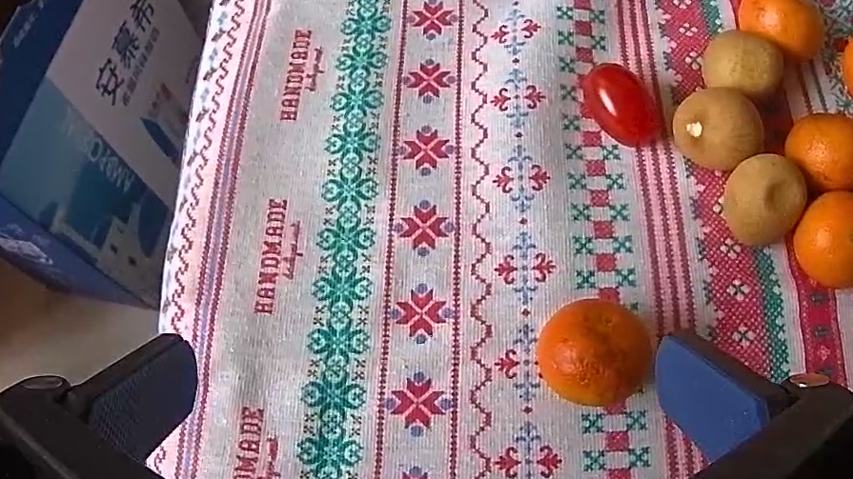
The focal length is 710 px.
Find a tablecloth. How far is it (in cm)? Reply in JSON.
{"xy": [332, 81], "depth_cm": 25.9}
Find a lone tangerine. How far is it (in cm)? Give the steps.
Location: (593, 352)
Edge pixels: (584, 406), (605, 299)
Span in the image = sqrt((605 - 584)**2 + (406 - 299)**2) = 109 px
True span ~ 2.9 cm
Distance from the camera = focal length * true span / span in the image = 710 * 2.9 / 109 = 18.9 cm
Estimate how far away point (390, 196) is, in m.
0.234
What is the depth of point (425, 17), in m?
0.269
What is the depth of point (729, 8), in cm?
25.8
